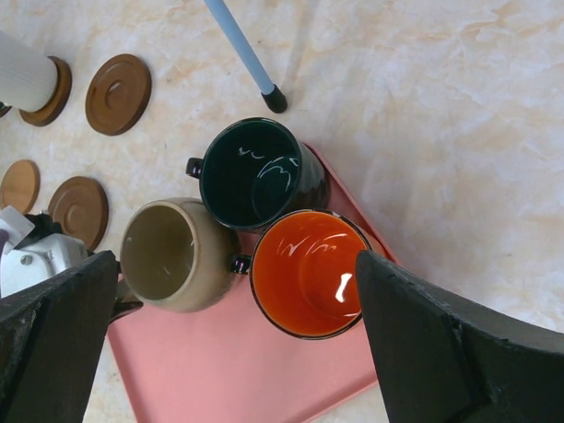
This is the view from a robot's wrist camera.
Q1. With respect to the gripper, is the orange cup @ (299, 266) located on the left or on the right?
A1. right

Q2. Along the approach vector, what's the offset from the TCP to the dark green cup @ (261, 173)? In centimetres, please. Number only.
A2. 19.0

Q3. I need the approach-axis distance from the fingertips to the orange cup @ (299, 266). In centimetres, please. Number only.
A3. 9.9

Q4. How should I move, left or right, to get my gripper in line with the beige cup @ (179, 247)?
A4. left

Q5. What distance along the pointing axis separates the jaws from the beige cup @ (179, 247)? In centimetres, please. Number only.
A5. 13.2

